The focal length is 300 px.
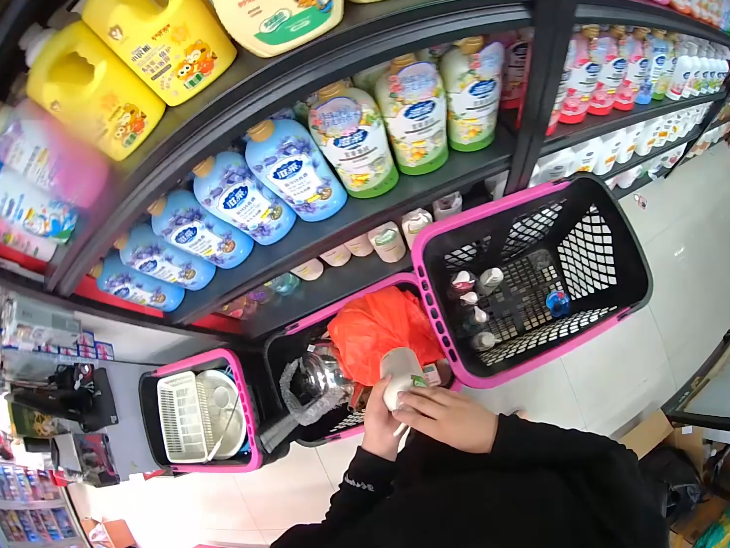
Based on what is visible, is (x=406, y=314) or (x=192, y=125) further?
(x=406, y=314)

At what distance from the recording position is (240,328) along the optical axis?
0.833 m

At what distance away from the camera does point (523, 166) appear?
531 millimetres

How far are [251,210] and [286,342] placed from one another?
55.6cm

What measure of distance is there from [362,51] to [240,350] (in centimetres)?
88.7

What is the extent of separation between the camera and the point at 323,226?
22.55 inches

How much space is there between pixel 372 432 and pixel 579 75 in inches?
28.11

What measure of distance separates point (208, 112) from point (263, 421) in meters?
0.768

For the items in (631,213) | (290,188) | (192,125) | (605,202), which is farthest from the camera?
(631,213)

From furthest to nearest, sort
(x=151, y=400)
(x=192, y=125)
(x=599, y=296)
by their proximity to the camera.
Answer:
(x=151, y=400)
(x=599, y=296)
(x=192, y=125)

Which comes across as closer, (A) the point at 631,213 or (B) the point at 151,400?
(B) the point at 151,400

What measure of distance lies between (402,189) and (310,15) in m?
0.386

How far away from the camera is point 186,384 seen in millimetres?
913

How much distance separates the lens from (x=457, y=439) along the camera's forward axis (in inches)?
12.48

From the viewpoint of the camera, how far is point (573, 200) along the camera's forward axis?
2.179 ft

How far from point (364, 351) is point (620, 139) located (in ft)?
3.282

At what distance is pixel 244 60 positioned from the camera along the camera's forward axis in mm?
258

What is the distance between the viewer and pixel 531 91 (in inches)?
13.60

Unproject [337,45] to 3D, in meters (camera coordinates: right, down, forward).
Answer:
(-0.029, -0.224, 0.233)

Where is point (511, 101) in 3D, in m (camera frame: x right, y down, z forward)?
(0.291, -0.351, 0.487)

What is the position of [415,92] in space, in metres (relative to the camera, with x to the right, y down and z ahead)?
(0.064, -0.243, 0.347)

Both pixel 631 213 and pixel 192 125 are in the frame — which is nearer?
pixel 192 125

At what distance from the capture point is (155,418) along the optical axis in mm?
835
